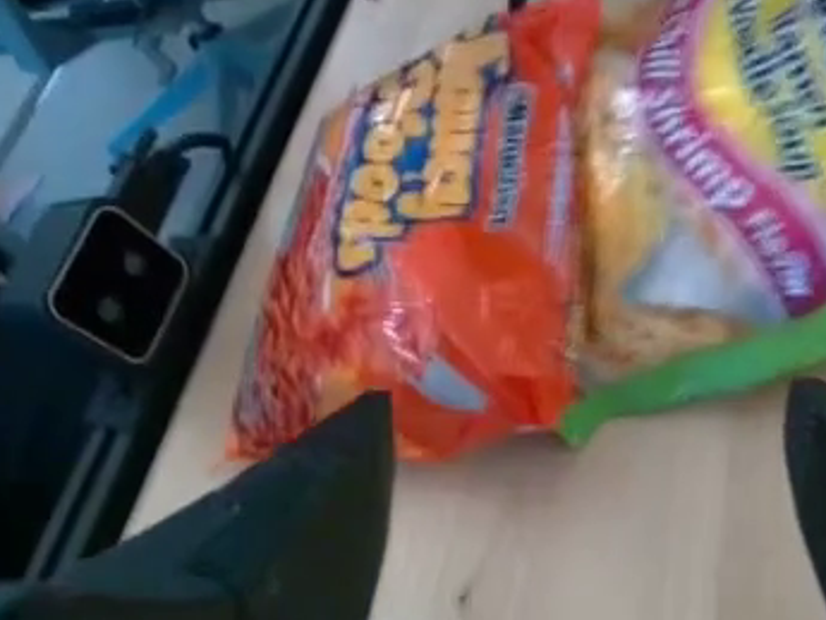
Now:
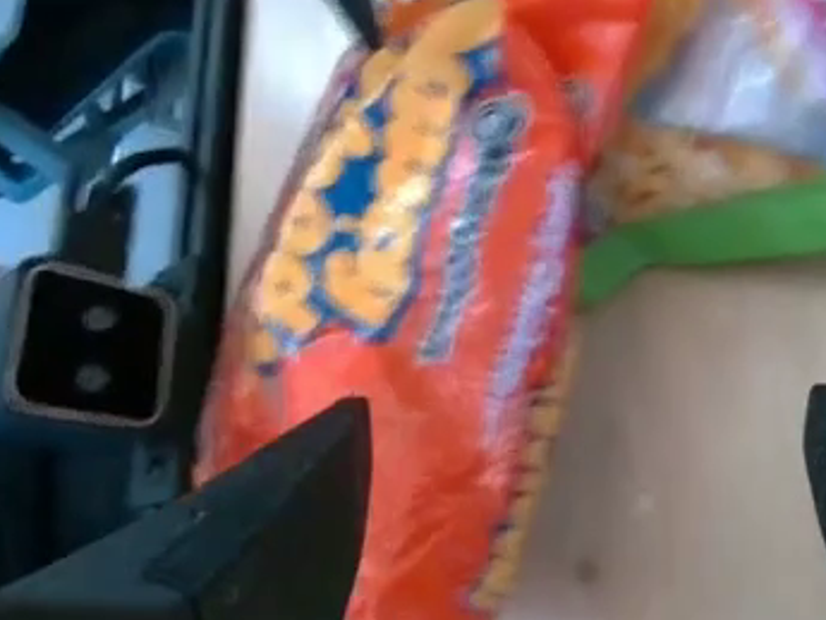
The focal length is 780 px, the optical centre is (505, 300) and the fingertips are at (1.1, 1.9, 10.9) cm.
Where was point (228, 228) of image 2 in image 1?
[251, 225]
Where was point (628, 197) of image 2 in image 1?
[617, 358]
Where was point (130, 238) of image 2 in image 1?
[171, 203]
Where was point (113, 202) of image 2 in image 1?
[168, 170]
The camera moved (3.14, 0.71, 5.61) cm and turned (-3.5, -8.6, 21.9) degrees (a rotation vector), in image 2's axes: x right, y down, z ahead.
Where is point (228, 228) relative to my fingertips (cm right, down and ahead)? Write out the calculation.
In image 1: (251, 225)
Lens distortion: small
Corrected for the turn = (251, 225) rotated by (3.5, 8.6, -21.9) degrees = (354, 257)
Parallax in x = 354 - 228 = 126 px
Pixels from centre = 354 - 505 = -151 px
Depth = (focal length * move right - pixels from centre * move ahead) / parallax = (780 * 3.14 - (-151) * 5.61) / 126 = (2449.2 - (-847.11)) / 126 = 3296.31 / 126 = 26.2 cm
Right of the camera = (x - centre x) * depth / focal length = (228 - 505) * 26.2 / 780 = -9.3 cm
Down from the camera = (y - centre y) * depth / focal length = (228 - 300) * 26.2 / 780 = -2.4 cm
Offset = (right, down, depth) - fingertips = (-9.3, -2.4, 26.2) - (1.1, 1.9, 10.9) = (-10.4, -4.3, 15.3) cm
Would closing now pinch that exact spot? no
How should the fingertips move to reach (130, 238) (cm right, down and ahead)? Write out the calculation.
In image 1: (171, 203)
Lens distortion: small
Corrected for the turn = (171, 203) rotated by (3.5, 8.6, -21.9) degrees = (279, 266)
Parallax in x = 279 - 130 = 149 px
Pixels from centre = 279 - 505 = -226 px
Depth = (focal length * move right - pixels from centre * move ahead) / parallax = (780 * 3.14 - (-226) * 5.61) / 149 = (2449.2 - (-1267.86)) / 149 = 3717.06 / 149 = 24.9 cm
Right of the camera = (x - centre x) * depth / focal length = (130 - 505) * 24.9 / 780 = -12.0 cm
Down from the camera = (y - centre y) * depth / focal length = (238 - 300) * 24.9 / 780 = -2.0 cm
Offset = (right, down, depth) - fingertips = (-12.0, -2.0, 24.9) - (1.1, 1.9, 10.9) = (-13.1, -3.9, 14.0) cm
Would closing now pinch that exact spot? no
